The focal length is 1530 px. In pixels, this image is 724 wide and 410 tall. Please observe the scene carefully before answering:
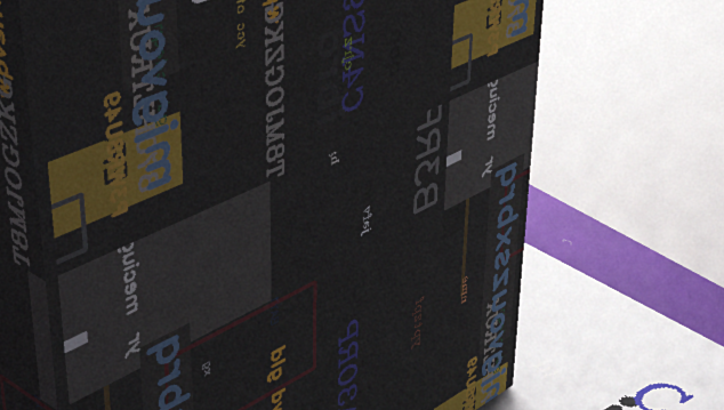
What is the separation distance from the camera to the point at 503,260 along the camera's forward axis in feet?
1.629

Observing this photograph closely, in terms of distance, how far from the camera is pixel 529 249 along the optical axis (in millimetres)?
614

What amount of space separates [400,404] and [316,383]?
0.046 m

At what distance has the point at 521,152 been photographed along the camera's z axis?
1.581ft

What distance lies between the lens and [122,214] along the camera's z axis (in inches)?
14.27

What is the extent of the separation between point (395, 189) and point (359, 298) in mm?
34

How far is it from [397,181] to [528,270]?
0.569 ft

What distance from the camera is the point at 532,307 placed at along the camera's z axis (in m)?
0.576

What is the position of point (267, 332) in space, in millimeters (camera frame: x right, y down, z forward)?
(-26, 35, 419)

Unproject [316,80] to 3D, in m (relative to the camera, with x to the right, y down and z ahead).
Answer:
(-0.012, -0.032, 0.398)

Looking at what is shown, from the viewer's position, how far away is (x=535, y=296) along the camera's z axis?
583 millimetres

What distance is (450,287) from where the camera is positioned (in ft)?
1.570

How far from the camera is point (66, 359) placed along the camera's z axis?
365 millimetres

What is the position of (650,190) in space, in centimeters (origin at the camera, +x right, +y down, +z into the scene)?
(19.2, -1.0, 101.2)

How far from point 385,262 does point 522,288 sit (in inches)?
5.95

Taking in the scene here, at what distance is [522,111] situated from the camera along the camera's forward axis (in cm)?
47.4
